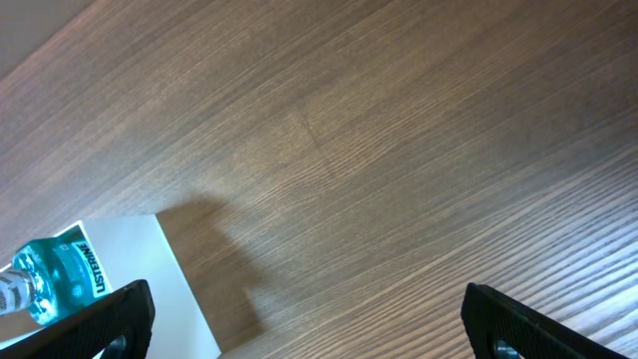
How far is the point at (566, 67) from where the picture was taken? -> 31.9cm
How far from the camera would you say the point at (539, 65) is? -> 32.4cm
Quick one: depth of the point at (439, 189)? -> 33.5cm
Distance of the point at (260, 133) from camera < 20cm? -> No
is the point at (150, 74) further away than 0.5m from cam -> No
